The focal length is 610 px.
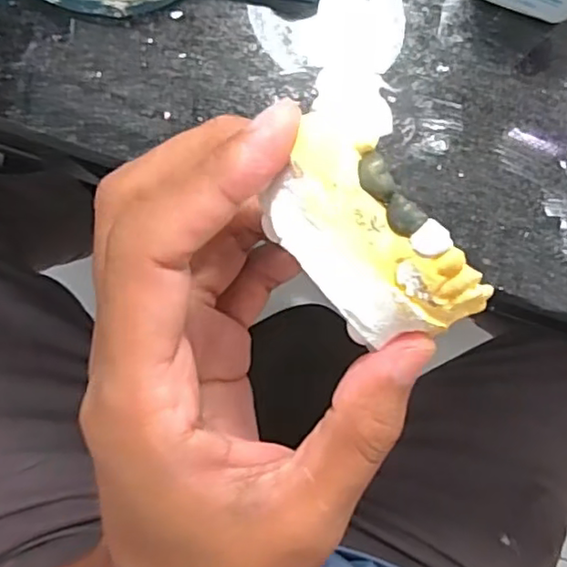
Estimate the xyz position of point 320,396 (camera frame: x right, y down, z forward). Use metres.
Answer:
(0.040, 0.111, 0.611)

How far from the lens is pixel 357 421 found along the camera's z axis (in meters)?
0.151

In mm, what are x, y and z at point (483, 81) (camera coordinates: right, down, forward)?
(77, -78, 221)

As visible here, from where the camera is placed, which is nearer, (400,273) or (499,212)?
(400,273)

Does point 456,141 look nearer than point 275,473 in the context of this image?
No

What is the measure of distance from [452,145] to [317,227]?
0.108m

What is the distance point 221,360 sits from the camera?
0.196m

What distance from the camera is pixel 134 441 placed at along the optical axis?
0.145 metres

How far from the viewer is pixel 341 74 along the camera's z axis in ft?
0.719

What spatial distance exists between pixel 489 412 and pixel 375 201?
41.4 centimetres

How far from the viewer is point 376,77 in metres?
0.220

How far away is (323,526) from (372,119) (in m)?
0.139

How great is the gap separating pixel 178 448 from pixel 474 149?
5.90 inches

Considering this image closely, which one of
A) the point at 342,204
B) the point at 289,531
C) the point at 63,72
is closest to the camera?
the point at 342,204

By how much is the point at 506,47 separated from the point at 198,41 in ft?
0.382

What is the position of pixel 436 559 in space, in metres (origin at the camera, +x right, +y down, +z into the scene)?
(0.118, 0.209, 0.462)

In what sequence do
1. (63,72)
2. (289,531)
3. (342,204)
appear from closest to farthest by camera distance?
(342,204) → (289,531) → (63,72)

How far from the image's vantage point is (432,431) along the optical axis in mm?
501

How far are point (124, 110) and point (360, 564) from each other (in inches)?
12.99

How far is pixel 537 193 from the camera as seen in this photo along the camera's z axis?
0.221m

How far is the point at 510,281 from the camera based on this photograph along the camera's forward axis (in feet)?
0.723

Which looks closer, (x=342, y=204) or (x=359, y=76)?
(x=342, y=204)

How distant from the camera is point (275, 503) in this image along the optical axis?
0.158 meters
